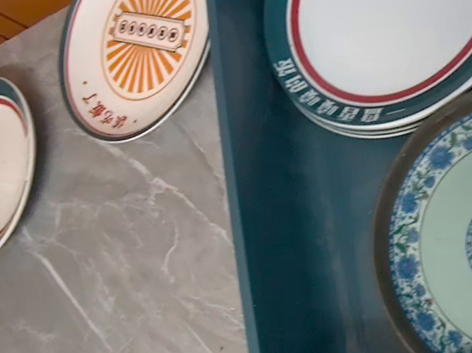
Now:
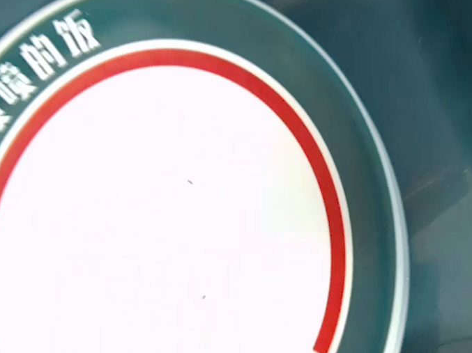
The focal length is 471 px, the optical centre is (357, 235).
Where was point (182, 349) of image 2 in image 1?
[402, 31]
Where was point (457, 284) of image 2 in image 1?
out of view
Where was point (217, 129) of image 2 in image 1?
out of view
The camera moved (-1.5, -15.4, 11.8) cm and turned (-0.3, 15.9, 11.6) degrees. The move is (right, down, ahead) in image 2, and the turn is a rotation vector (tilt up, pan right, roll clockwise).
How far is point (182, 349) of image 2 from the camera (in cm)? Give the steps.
Match in image 1: (402, 31)
Lens distortion: small, but non-square pixels can throw off triangulation
Estimated depth ≈ 16.7 cm
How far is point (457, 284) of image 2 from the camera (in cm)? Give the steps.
Match in image 1: out of view, so can't triangulate
Estimated depth ≈ 16.9 cm
